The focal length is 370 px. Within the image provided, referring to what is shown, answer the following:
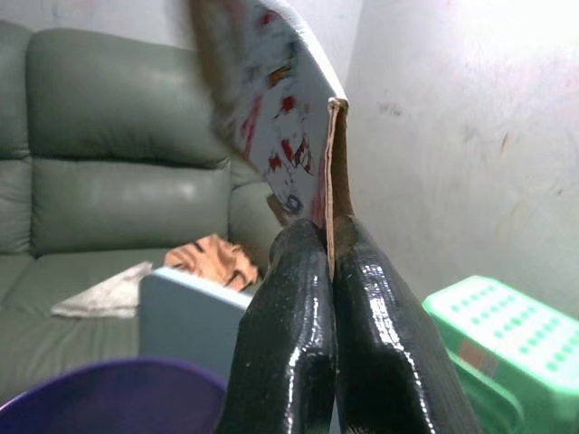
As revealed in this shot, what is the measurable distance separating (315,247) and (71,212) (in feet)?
3.441

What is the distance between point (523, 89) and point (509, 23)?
7.13 inches

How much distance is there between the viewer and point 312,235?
0.263 feet

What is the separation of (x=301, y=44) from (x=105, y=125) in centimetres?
100.5

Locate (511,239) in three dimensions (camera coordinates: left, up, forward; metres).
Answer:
(-0.543, -0.070, 0.886)

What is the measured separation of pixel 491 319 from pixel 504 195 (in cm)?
38.5

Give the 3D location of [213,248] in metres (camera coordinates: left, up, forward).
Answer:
(0.207, -0.102, 0.995)

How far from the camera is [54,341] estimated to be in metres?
0.648

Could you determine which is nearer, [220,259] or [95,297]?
[95,297]

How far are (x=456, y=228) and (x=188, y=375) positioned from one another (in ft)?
2.769

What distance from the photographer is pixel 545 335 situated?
63.0 cm

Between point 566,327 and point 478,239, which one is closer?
point 566,327

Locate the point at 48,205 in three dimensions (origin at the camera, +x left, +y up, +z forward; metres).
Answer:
(0.628, 0.012, 0.949)

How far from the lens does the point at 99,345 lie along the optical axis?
65.4 centimetres

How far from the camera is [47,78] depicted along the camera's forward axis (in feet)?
3.048

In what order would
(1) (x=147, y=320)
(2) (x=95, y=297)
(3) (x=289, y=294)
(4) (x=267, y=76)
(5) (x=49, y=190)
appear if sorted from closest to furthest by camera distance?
(3) (x=289, y=294) < (4) (x=267, y=76) < (1) (x=147, y=320) < (2) (x=95, y=297) < (5) (x=49, y=190)

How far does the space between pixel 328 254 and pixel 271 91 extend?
0.299 ft

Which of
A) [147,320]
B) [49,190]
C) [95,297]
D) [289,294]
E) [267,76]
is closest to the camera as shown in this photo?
[289,294]

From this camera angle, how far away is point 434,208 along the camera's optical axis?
109.0 centimetres

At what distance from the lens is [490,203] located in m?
0.934

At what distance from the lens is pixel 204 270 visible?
2.976ft

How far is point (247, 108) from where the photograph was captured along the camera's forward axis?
0.163 m

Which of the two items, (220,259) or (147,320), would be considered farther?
(220,259)
